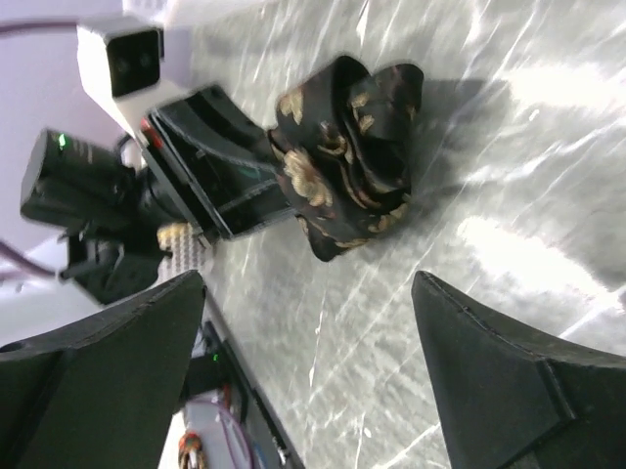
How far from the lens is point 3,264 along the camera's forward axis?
0.33m

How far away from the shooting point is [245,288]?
1.694 feet

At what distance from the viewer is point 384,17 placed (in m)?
0.23

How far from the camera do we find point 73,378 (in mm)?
73

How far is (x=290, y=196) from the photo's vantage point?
0.718 feet

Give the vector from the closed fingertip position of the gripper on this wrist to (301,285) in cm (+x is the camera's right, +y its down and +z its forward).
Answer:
(-1.3, 3.3, 21.9)

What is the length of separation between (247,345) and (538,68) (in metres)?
0.47

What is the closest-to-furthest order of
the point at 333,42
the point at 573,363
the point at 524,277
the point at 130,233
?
the point at 573,363
the point at 524,277
the point at 333,42
the point at 130,233

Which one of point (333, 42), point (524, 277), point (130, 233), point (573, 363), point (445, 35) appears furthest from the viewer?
point (130, 233)

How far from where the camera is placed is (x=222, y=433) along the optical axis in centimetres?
67.8

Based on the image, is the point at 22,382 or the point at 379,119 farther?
the point at 379,119

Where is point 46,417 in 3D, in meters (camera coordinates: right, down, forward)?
(-0.048, 0.032, 0.066)

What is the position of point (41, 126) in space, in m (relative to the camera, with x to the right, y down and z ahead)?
(-0.460, -0.175, 0.626)

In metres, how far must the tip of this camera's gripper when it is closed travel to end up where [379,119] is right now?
0.09

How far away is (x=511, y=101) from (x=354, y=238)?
10.0 centimetres

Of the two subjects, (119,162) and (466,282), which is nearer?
(466,282)

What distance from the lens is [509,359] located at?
74mm

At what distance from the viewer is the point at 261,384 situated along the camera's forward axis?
498mm

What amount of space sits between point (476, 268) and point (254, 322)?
13.98 inches

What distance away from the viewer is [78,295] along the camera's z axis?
1.091 feet

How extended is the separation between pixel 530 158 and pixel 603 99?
0.110ft

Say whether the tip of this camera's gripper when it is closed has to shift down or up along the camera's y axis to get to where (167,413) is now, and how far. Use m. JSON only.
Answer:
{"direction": "down", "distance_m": 0.037}

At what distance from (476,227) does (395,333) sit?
9.8cm

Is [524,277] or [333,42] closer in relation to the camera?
[524,277]

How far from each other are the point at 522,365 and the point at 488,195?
0.13m

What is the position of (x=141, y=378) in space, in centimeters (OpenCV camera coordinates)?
(-4.7, 3.8, 9.9)

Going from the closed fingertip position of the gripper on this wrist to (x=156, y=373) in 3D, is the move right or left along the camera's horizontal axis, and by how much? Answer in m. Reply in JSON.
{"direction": "left", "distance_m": 0.041}
